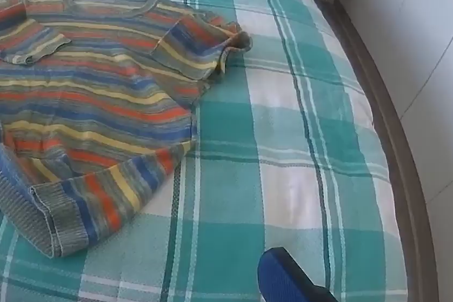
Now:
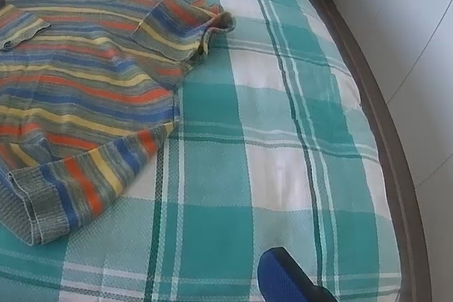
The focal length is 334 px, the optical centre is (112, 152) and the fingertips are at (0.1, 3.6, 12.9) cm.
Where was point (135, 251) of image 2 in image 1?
[150, 266]
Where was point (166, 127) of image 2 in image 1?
[183, 146]
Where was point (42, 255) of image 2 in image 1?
[61, 267]
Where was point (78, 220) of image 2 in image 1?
[96, 235]
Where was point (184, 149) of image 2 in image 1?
[200, 168]
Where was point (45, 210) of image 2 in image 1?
[65, 224]
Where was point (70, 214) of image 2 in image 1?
[89, 229]
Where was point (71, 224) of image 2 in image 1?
[90, 238]
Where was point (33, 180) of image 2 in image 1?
[54, 195]
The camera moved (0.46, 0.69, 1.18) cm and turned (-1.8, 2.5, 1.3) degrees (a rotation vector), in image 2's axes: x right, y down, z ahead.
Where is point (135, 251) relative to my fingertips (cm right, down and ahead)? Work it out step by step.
Same point in image 1: (150, 266)
Lens distortion: small
With the camera's turn undone = (150, 266) rotated by (1.8, -2.5, -1.3) degrees = (137, 253)
Disparity in x = 137 - 135 = 2 px, too small to triangulate
Depth by eye ~ 29.2 cm
Right of the camera ~ 2.0 cm
Down from the camera ~ 9.0 cm
From the fingertips = (right, down, depth) - fingertips = (2.0, 9.0, 29.2) - (0.1, 3.6, 12.9) = (1.9, 5.4, 16.3) cm
Would the fingertips close on that exact spot? no
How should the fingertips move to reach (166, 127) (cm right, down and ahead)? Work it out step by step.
Same point in image 1: (183, 146)
Lens distortion: small
With the camera's turn undone = (183, 146) rotated by (1.8, -2.5, -1.3) degrees = (168, 134)
Disparity in y = 134 - 127 = 7 px, too small to triangulate
Depth by eye ~ 34.5 cm
Right of the camera = (x - centre x) * depth / focal length = (166 - 112) * 34.5 / 334 = 5.6 cm
Down from the camera = (y - centre y) * depth / focal length = (127 - 152) * 34.5 / 334 = -2.6 cm
From the fingertips = (right, down, depth) - fingertips = (5.6, -2.6, 34.5) - (0.1, 3.6, 12.9) = (5.5, -6.2, 21.6) cm
Would the fingertips close on that exact spot? no
